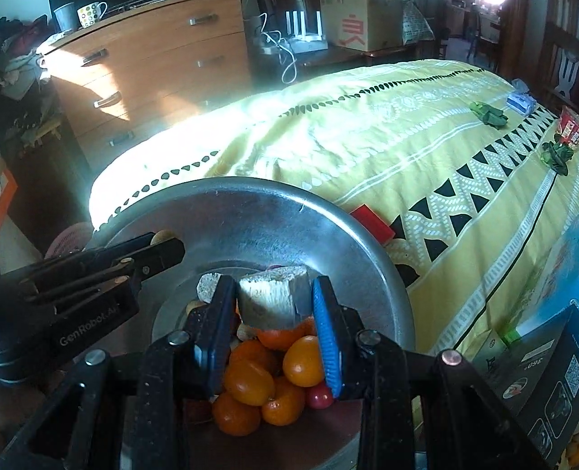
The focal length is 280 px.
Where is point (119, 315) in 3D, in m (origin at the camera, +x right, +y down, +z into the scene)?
(-0.070, 0.035, 0.098)

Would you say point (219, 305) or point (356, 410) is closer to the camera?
point (219, 305)

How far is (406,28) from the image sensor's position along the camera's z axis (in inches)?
50.11

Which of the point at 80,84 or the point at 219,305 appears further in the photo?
the point at 80,84

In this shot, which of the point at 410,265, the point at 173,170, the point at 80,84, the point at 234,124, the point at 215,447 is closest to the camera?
the point at 215,447

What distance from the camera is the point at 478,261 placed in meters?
0.293

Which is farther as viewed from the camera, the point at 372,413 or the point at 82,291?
the point at 82,291

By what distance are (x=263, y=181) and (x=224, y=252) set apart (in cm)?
8.6

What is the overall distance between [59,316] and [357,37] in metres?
1.600

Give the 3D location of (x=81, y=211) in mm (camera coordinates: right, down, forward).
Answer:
(-880, -90, 941)

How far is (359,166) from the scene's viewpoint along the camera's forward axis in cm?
40.9

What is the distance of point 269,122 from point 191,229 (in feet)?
0.901

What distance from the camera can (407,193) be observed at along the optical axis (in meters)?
0.372

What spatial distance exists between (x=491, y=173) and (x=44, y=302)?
1.921 ft

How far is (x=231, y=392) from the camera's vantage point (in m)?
0.174

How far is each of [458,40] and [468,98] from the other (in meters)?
4.328

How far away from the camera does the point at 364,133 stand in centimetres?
46.6

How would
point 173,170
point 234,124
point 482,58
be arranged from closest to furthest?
point 173,170 → point 234,124 → point 482,58

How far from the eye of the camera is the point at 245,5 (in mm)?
1033

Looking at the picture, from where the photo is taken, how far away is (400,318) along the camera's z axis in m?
0.202

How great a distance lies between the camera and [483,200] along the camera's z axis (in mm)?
359

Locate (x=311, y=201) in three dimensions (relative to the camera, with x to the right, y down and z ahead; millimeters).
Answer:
(21, -32, 269)

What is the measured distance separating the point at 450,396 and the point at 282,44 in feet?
4.378
